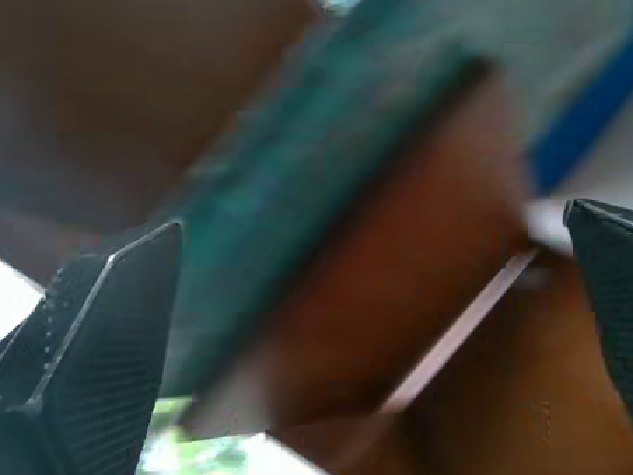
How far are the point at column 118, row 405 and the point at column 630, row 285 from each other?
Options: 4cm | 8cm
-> 8cm
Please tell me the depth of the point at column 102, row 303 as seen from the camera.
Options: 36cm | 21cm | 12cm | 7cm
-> 7cm
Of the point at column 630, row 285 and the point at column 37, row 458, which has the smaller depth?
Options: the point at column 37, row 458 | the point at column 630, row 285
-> the point at column 37, row 458
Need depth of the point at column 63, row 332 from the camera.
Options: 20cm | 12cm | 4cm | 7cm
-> 7cm
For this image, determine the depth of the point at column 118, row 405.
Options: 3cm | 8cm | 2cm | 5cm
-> 8cm
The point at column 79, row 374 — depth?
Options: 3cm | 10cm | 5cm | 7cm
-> 7cm
